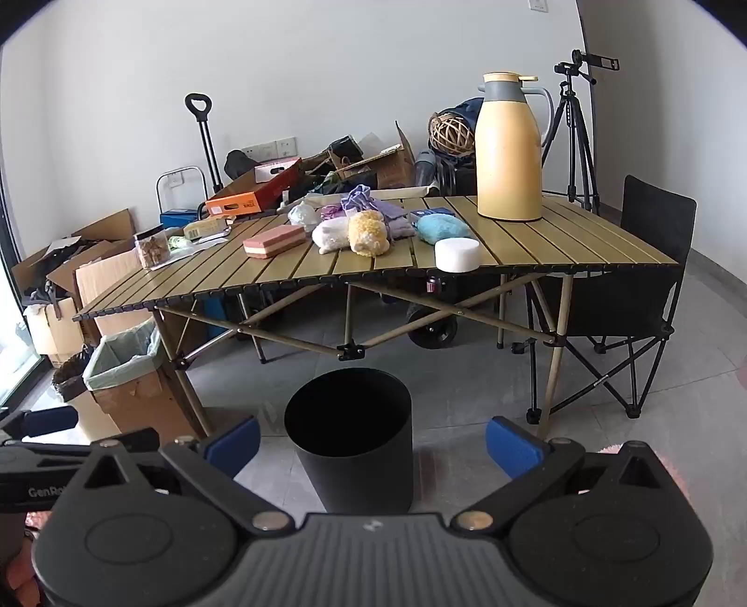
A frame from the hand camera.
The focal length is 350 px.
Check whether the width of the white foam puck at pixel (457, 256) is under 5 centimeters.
No
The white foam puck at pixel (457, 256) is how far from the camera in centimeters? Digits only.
43.1
